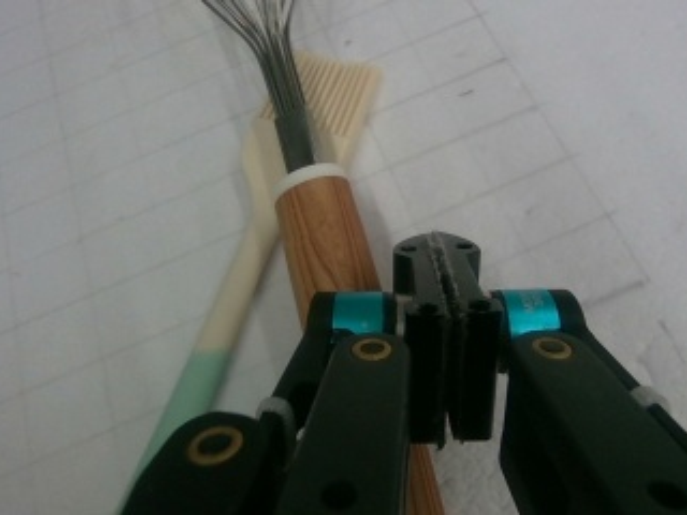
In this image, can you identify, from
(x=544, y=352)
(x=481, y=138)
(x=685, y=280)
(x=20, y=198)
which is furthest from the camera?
(x=20, y=198)

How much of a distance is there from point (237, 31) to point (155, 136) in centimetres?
4.6

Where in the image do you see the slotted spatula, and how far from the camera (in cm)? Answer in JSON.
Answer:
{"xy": [252, 237], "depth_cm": 13.3}

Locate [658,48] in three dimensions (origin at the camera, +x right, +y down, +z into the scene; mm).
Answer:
(94, -63, 131)

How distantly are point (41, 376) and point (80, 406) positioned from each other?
0.016 meters

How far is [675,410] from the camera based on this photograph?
3.99 inches

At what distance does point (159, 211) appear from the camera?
147mm

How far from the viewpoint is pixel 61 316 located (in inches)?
5.60

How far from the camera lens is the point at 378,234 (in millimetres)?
130

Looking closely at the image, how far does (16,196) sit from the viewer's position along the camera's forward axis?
16.0 centimetres

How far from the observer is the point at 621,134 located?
0.125m

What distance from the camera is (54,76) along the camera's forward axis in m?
0.175

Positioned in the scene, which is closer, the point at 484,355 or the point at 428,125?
the point at 484,355

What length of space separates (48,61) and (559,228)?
18.5 centimetres

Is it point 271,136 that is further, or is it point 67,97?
point 67,97

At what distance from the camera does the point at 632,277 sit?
11.2cm

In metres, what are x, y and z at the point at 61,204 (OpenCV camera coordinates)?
(-0.089, -0.017, 0.156)
